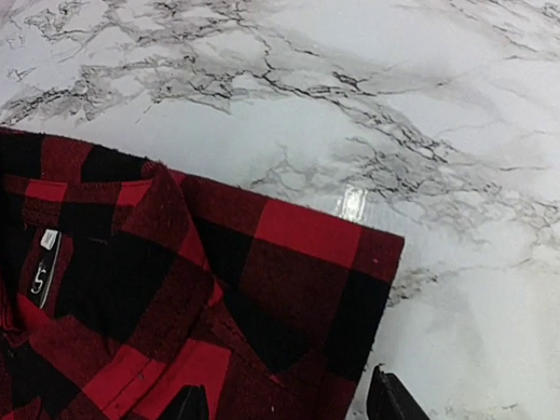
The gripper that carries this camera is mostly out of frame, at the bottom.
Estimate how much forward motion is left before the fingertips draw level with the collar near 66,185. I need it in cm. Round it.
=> The along-axis distance from the fingertips to the collar near 66,185 works out to 8 centimetres.
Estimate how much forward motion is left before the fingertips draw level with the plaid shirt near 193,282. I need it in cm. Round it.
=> The along-axis distance from the fingertips to the plaid shirt near 193,282 works out to 5 centimetres.
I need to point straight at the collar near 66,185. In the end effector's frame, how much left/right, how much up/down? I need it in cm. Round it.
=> In the gripper's frame, pointing the fingers straight at the collar near 66,185 calls for a shift of 10 centimetres to the left and 3 centimetres up.
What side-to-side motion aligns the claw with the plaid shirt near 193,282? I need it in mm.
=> Centering the tool tip on the plaid shirt near 193,282 calls for a sideways translation of 31 millimetres to the left.
